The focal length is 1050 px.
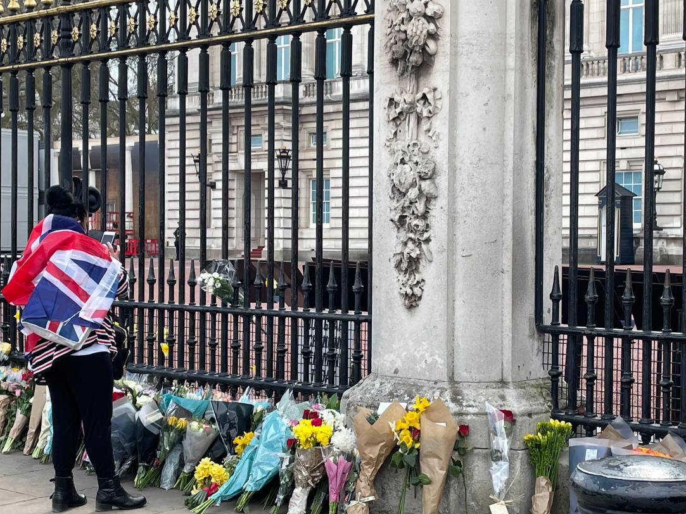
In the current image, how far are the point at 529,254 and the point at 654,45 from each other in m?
1.25

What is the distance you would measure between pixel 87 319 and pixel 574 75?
2.97 m

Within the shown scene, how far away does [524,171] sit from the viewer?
222 inches

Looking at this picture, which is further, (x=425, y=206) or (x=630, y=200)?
(x=630, y=200)

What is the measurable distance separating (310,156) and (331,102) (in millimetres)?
2033

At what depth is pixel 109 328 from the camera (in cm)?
606

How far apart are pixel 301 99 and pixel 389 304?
20549mm

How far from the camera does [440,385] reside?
18.3 feet

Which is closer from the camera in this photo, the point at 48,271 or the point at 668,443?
the point at 668,443

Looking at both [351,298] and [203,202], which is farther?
[351,298]

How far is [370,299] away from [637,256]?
23.2 m

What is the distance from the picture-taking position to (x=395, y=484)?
217 inches

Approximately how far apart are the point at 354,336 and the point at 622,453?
1.97m

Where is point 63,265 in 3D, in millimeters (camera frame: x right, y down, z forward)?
(-1580, 48, 5936)

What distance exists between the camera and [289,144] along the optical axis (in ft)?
87.1

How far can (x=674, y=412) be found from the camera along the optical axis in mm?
6711

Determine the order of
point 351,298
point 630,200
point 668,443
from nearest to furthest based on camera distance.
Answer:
point 668,443
point 351,298
point 630,200

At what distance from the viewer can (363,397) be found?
5829 mm

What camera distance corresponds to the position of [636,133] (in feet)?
96.6

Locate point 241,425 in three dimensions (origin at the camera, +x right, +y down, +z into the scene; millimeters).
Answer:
(-620, 1022, 6384)

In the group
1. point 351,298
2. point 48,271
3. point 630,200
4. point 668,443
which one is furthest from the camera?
point 630,200

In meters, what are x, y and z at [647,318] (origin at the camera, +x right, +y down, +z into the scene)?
(1.53, 0.31, 5.28)

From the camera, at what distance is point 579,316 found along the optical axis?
11.5 metres
